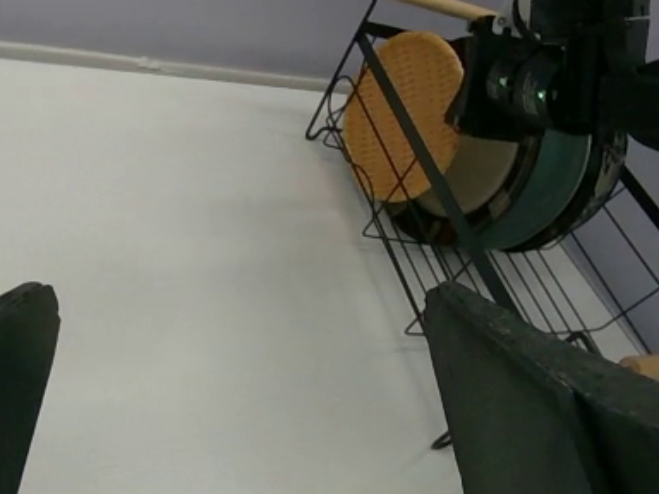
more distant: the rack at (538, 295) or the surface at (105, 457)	the rack at (538, 295)
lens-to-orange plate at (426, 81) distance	65.6 cm
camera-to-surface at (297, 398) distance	54.8 cm
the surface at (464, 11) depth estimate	73.8 cm
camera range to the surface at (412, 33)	66.2 cm
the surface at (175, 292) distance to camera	55.3 cm
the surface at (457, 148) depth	65.7 cm
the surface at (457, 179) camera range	68.4 cm
